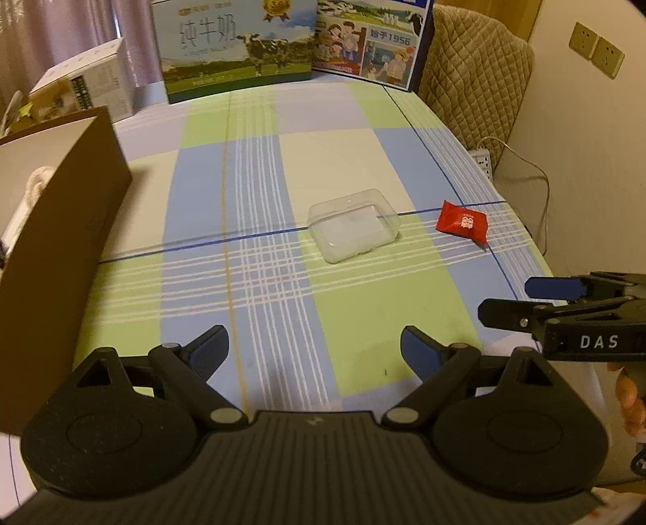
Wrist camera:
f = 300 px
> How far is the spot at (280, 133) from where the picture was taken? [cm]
40.6 cm
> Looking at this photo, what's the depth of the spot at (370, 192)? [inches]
13.9 in
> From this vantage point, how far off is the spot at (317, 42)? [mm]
485 mm
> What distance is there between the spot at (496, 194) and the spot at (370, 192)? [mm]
201 mm
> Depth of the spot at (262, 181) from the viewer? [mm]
351 mm
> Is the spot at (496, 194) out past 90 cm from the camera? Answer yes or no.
no
